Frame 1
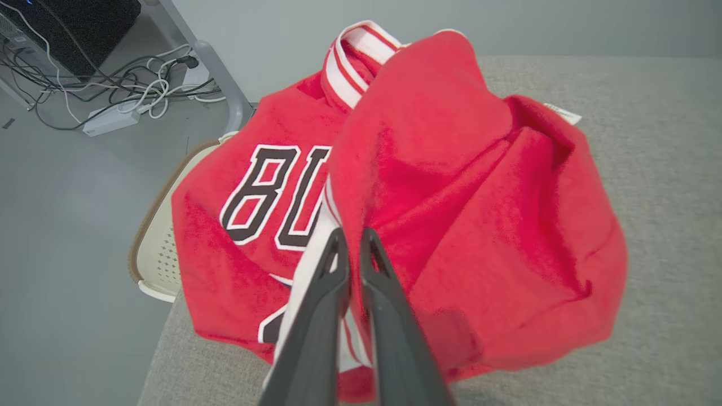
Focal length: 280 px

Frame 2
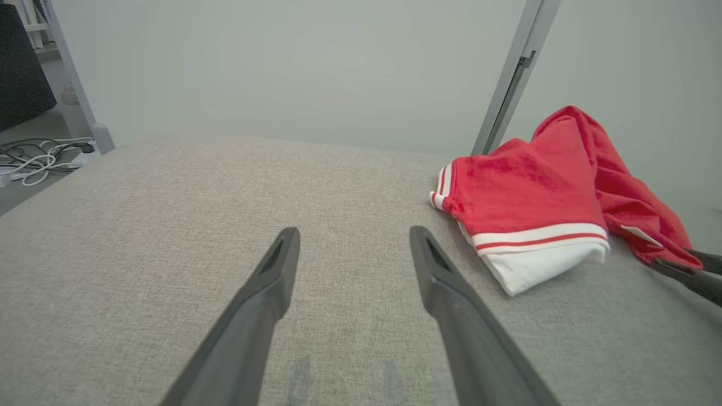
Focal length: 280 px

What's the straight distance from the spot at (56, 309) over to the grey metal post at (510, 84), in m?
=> 0.791 m
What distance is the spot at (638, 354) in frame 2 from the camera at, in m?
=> 0.172 m
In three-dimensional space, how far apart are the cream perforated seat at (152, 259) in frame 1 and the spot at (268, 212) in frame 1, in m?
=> 0.463 m
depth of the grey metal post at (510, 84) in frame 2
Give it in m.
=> 0.625 m
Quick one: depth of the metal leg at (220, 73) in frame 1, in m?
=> 0.614 m
